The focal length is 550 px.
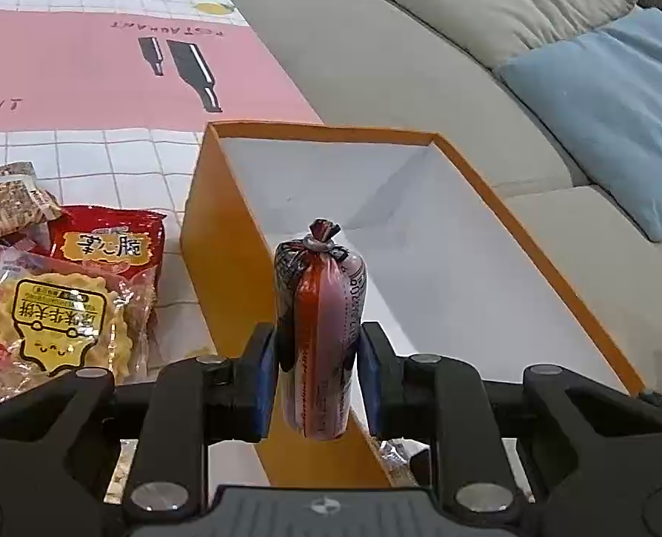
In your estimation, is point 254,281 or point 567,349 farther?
point 567,349

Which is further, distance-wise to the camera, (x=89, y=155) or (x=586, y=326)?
(x=89, y=155)

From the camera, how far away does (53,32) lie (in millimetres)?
572

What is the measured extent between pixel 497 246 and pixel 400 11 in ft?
2.607

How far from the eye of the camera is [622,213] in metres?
0.719

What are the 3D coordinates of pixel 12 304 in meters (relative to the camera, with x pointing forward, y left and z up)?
(0.281, 0.183, -0.025)

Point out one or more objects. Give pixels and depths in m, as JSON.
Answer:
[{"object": "red sausage stick", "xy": [321, 333], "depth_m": 0.126}, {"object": "yellow cracker pack", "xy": [64, 325], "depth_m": 0.285}, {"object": "red pouch", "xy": [116, 244], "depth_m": 0.359}, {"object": "checked tablecloth", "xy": [24, 66], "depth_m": 0.504}, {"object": "orange box", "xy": [231, 229], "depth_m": 0.323}]

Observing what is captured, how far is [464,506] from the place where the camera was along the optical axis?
6.3cm

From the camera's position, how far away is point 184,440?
7.8cm

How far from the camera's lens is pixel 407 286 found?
1.566ft

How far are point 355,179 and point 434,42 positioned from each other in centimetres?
62.3

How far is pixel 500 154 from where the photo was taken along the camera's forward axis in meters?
0.731

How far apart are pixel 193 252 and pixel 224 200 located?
0.074 meters

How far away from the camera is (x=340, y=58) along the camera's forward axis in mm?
782

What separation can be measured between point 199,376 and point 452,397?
0.046m

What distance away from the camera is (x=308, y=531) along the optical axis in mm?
60

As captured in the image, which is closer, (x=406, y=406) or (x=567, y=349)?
(x=406, y=406)

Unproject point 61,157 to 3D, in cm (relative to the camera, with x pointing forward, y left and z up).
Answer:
(43.4, 23.6, 9.2)
